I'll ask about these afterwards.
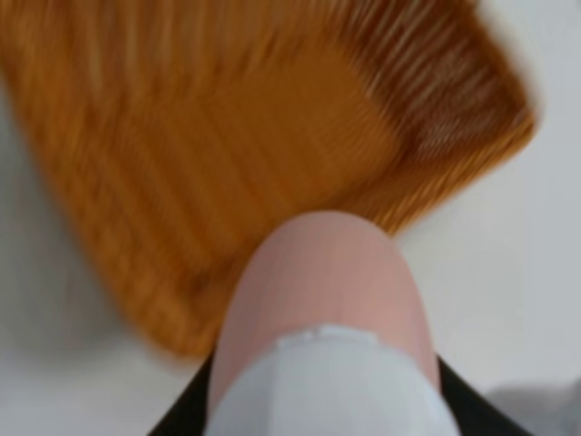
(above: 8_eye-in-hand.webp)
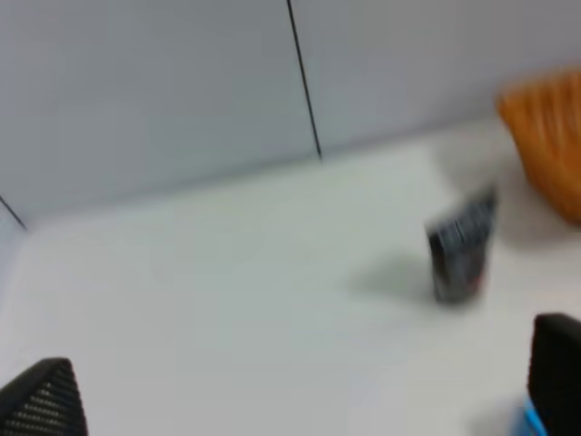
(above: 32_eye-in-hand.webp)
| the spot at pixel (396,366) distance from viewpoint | 0.485 meters |
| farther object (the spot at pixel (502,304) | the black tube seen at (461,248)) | the spot at pixel (502,304) |
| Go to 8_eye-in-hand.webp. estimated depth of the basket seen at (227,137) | 0.363 meters |
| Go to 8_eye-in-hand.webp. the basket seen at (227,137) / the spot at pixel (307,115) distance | 0.067 meters |
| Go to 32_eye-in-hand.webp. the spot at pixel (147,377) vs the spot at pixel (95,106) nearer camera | the spot at pixel (147,377) |
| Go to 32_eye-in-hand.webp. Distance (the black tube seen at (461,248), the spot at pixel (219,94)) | 0.345 meters |
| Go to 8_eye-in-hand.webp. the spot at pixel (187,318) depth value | 0.241 meters |
